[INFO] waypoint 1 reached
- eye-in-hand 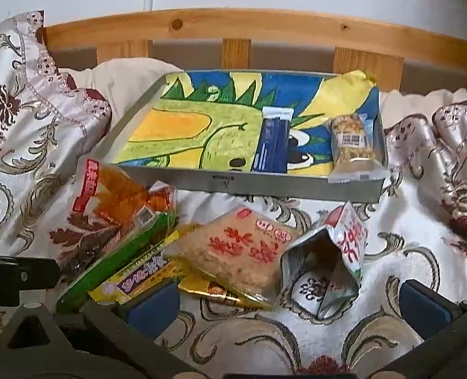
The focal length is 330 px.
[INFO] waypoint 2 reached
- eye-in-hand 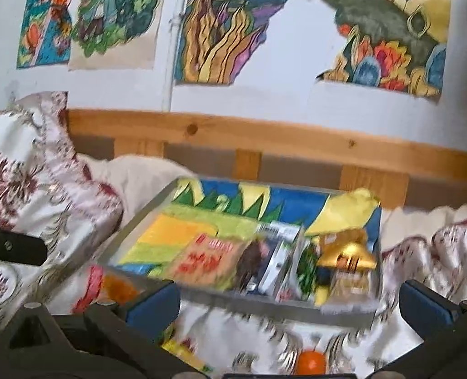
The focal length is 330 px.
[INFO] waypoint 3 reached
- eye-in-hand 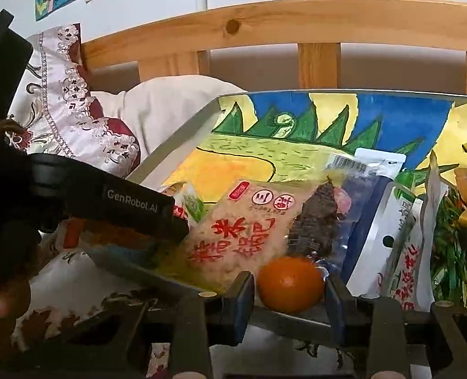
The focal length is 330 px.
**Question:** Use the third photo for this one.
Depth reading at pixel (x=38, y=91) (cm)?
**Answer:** 43.5

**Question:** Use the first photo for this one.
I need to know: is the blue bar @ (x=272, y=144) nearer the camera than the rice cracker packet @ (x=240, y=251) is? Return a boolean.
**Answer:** false

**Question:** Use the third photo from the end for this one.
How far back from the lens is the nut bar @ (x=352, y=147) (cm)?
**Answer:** 33.0

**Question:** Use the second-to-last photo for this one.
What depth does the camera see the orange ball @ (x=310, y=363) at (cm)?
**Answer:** 26.5

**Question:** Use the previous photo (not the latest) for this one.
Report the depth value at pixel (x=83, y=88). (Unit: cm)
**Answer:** 75.0

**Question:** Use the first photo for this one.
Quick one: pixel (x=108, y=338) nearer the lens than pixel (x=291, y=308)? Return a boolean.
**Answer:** true

